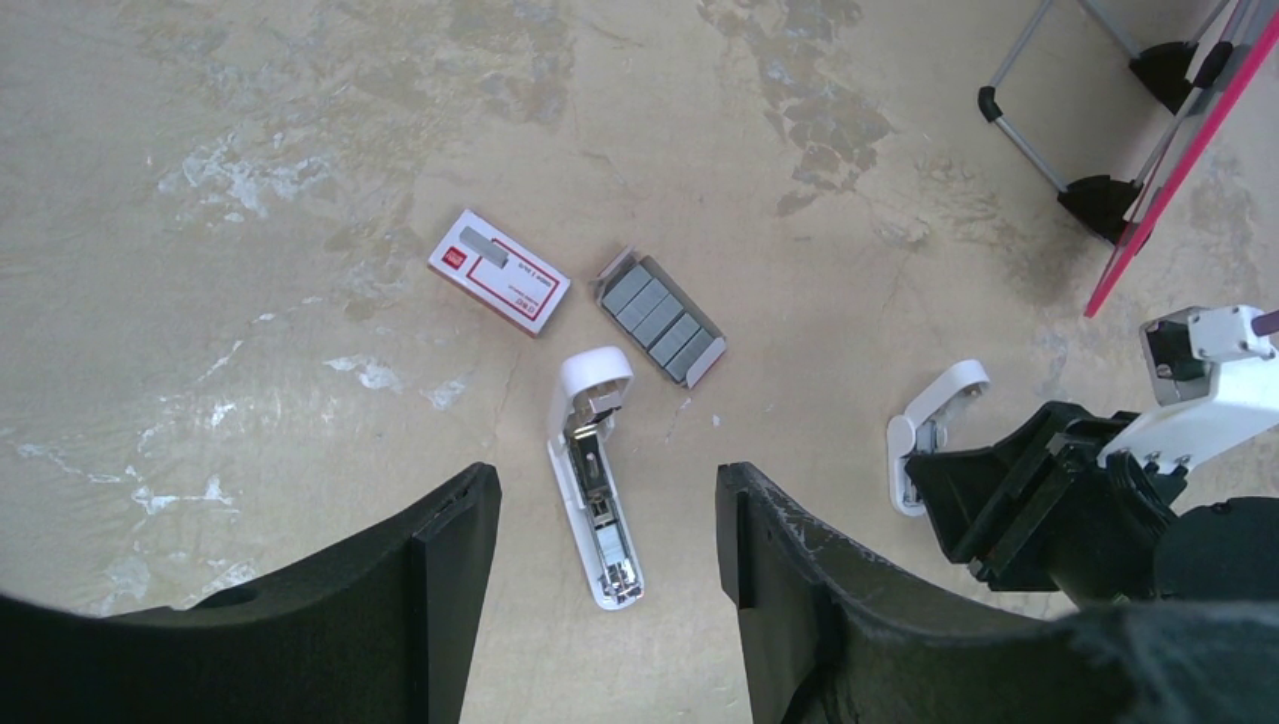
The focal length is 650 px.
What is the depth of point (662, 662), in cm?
37.0
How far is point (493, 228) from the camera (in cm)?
34.7
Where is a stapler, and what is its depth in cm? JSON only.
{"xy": [599, 480], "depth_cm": 33.5}
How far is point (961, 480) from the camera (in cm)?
35.7
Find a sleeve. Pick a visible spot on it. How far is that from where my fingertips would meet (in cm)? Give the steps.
Where the fingertips would meet: pixel (615, 478), depth ≈ 14.8 cm
Sleeve: pixel (499, 272), depth ≈ 34.6 cm
Forward = object depth - fingertip depth = 34.6 - 14.8 = 19.8 cm
Right of the fingertips ≈ -7.2 cm
Down from the fingertips ≈ -7.6 cm
Straight-line distance = sqrt(forward^2 + right^2 + down^2) = sqrt(19.8^2 + (-7.2)^2 + (-7.6)^2) = 22.4 cm
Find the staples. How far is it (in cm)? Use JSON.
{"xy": [662, 317], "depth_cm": 38.1}
